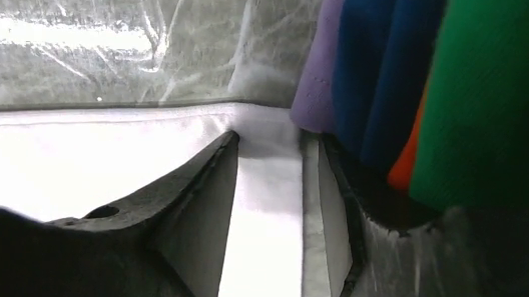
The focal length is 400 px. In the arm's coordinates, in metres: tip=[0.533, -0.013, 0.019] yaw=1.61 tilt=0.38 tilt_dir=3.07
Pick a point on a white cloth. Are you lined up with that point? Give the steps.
White cloth: at (47, 165)
Where the gripper would land: (276, 136)
Error right in the picture ≈ -0.092 m
Error up in the picture ≈ -0.011 m
Picture right, in the arm's axes = (cos(yaw), sin(yaw)) = (cos(1.61), sin(1.61)) = (-0.039, 0.999)
Picture up, in the arm's axes = (-sin(yaw), cos(yaw)) = (-0.999, -0.039)
Move = error right × picture right + error up × picture up = -0.092 × (-0.039, 0.999) + (-0.011) × (-0.999, -0.039) = (0.015, -0.091) m
Goal = tip + move = (0.533, -0.013) + (0.015, -0.091) = (0.548, -0.104) m
Distance to move = √(0.015² + (-0.091)²) = 0.092 m
Lined up (within 0.02 m)? 0.092 ≥ 0.02, so no
